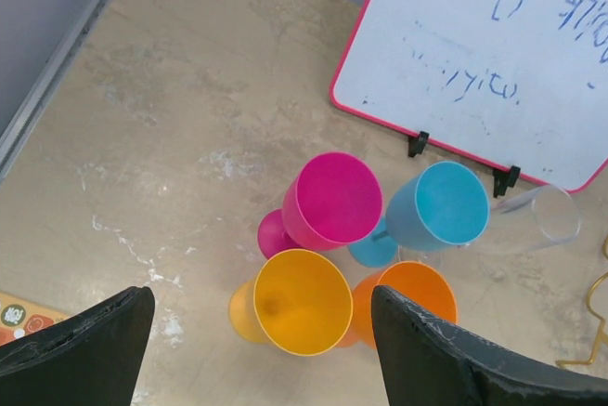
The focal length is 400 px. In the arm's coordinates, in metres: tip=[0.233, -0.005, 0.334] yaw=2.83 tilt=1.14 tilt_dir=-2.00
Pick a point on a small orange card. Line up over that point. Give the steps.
Small orange card: at (1, 318)
Spot straight below the gripper: (198, 328)
Gap right in the picture ≈ -0.195 m
Gap up in the picture ≈ 0.005 m
Picture right, in the arm's axes = (cos(yaw), sin(yaw)) = (cos(2.83), sin(2.83)) = (-0.952, 0.307)
Picture up, in the arm's axes = (-sin(yaw), cos(yaw)) = (-0.307, -0.952)
Move = gap right * picture right + gap up * picture up = -0.195 * (-0.952, 0.307) + 0.005 * (-0.307, -0.952) = (0.184, -0.065) m
Target = tip + move = (0.233, -0.005) + (0.184, -0.065) = (0.417, -0.070) m
Distance to move = sqrt(0.184^2 + (-0.065)^2) = 0.195 m
Lined up before the move (within 0.02 m)? 0.195 >= 0.02, so no
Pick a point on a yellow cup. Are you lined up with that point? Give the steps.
Yellow cup: at (291, 308)
Spot straight below the gripper: (198, 328)
Gap right in the picture ≈ 0.088 m
Gap up in the picture ≈ 0.019 m
Picture right, in the arm's axes = (cos(yaw), sin(yaw)) = (cos(2.83), sin(2.83)) = (-0.952, 0.307)
Picture up, in the arm's axes = (-sin(yaw), cos(yaw)) = (-0.307, -0.952)
Move = gap right * picture right + gap up * picture up = 0.088 * (-0.952, 0.307) + 0.019 * (-0.307, -0.952) = (-0.090, 0.009) m
Target = tip + move = (0.233, -0.005) + (-0.090, 0.009) = (0.143, 0.004) m
Distance to move = sqrt((-0.090)^2 + 0.009^2) = 0.090 m
Lined up (within 0.02 m)? 0.090 >= 0.02, so no
